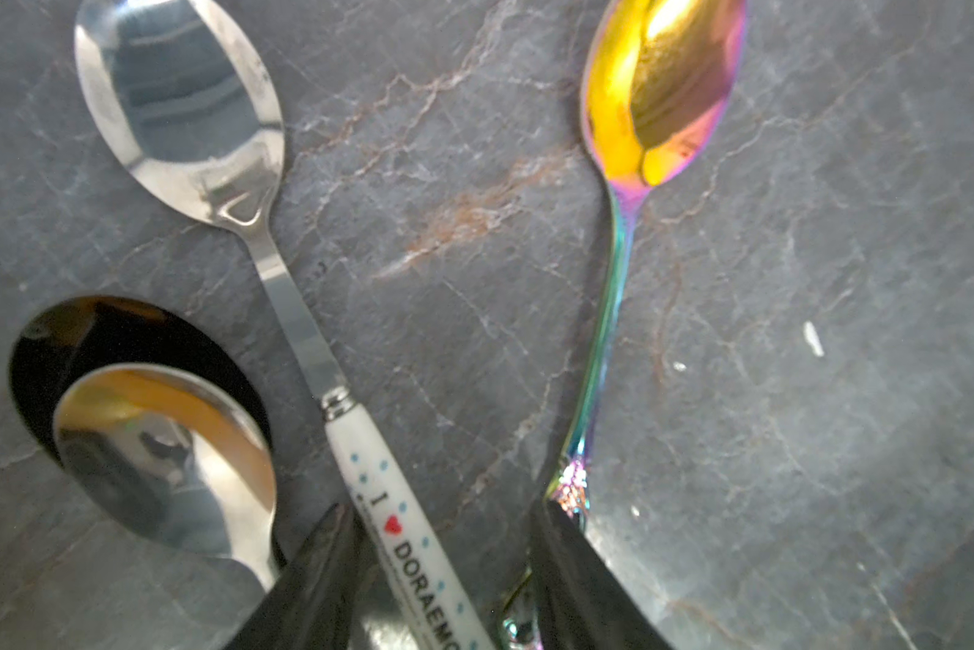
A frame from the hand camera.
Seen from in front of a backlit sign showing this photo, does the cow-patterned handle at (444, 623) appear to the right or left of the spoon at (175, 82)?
right
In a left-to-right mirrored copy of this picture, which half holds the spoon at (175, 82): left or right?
right
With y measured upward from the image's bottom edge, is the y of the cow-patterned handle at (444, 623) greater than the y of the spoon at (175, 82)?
no
